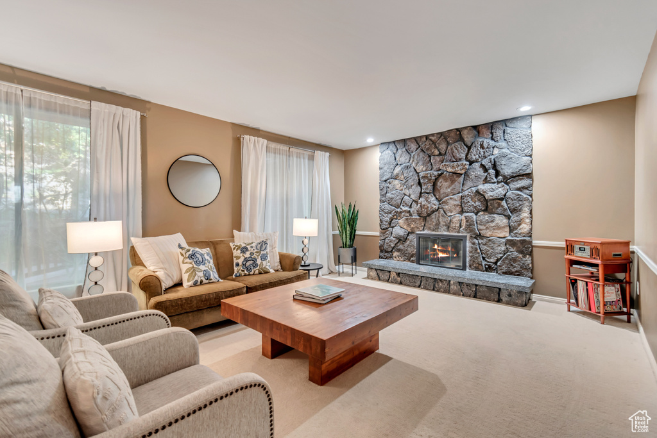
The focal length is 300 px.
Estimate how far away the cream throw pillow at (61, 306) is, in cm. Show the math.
Edge pixels: (37, 312), (79, 312)
Actual span ≈ 20.6 cm
Span in the image = 79 − 37 = 42 px
Depth = focal length × actual span ÷ span in the image = 300 × 20.6 ÷ 42 = 147.1 cm
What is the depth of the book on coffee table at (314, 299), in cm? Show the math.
Edge pixels: (292, 296), (340, 296)
Actual span ≈ 38.4 cm
Span in the image = 340 − 292 = 48 px
Depth = focal length × actual span ÷ span in the image = 300 × 38.4 ÷ 48 = 240.0 cm
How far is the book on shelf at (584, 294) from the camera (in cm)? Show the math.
Edge pixels: (582, 280), (584, 309)
Actual span ≈ 32.1 cm
Span in the image = √((584 − 582)² + (309 − 280)²) = 29 px
Depth = focal length × actual span ÷ span in the image = 300 × 32.1 ÷ 29 = 332.1 cm
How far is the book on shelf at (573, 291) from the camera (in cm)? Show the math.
Edge pixels: (574, 279), (576, 305)
Actual span ≈ 30.4 cm
Span in the image = √((576 − 574)² + (305 − 279)²) = 26 px
Depth = focal length × actual span ÷ span in the image = 300 × 30.4 ÷ 26 = 350.8 cm
